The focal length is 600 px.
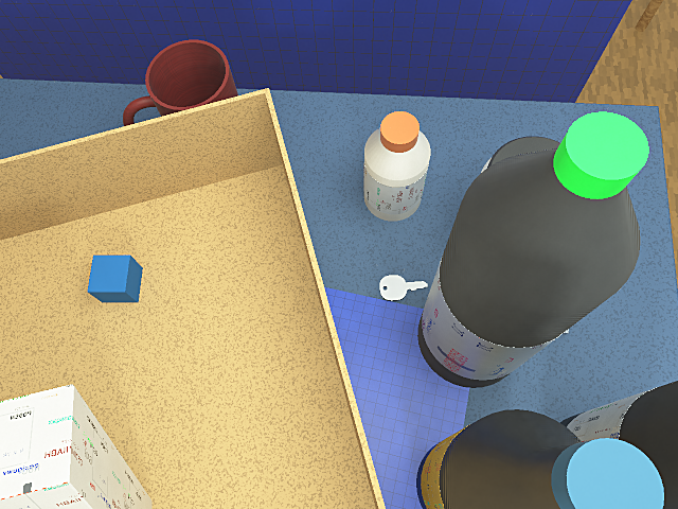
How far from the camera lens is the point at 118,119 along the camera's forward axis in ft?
2.04

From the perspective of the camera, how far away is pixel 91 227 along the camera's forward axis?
0.57m

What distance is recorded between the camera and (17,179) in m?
0.49

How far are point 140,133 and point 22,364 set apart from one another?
9.47 inches

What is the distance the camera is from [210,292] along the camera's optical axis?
1.790 ft

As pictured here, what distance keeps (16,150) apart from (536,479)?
0.60 meters

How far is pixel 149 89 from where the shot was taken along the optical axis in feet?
1.64

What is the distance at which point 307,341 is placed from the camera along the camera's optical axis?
1.726 ft

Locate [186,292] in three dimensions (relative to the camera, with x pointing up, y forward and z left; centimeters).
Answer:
(-3.5, 54.6, 14.2)

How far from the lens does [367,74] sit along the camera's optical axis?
0.89 meters

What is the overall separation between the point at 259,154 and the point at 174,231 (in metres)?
0.11

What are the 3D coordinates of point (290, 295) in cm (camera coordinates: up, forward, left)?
(-3.7, 54.2, 4.4)

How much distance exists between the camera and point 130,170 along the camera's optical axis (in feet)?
1.73

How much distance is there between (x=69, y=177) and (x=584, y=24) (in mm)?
635

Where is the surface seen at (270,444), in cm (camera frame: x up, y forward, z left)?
(-15.9, 49.5, 5.7)

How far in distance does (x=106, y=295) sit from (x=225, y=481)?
19.3 centimetres

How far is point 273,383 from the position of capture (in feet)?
1.69
